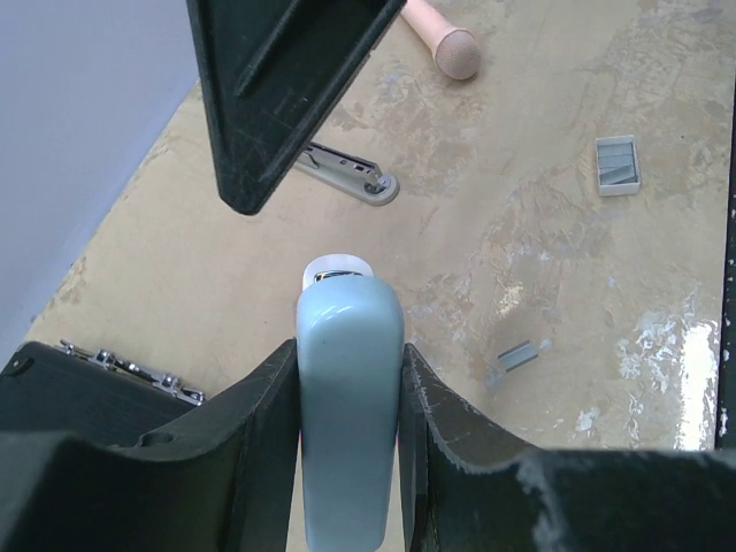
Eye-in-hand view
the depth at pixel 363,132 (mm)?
About 518 mm from the camera.
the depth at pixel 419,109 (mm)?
Estimated at 505 mm.
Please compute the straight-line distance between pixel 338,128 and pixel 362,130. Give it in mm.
Around 34 mm.
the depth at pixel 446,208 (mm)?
About 426 mm from the camera.
